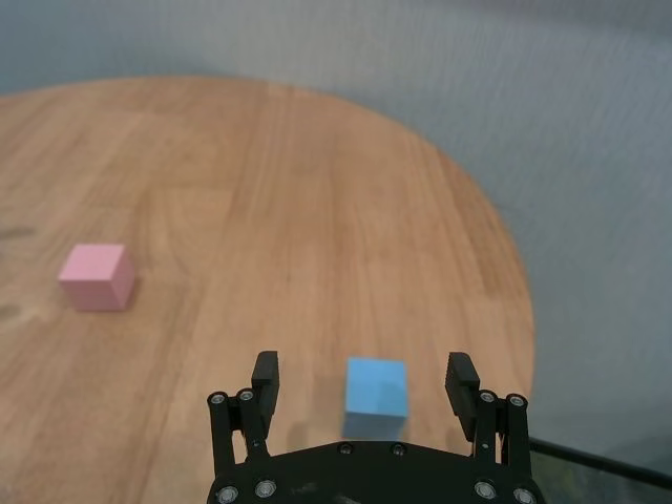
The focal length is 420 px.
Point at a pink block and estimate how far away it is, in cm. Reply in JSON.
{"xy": [97, 277], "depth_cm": 24.0}
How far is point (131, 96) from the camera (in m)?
0.477
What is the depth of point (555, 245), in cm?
58.4
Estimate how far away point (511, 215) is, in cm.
57.1
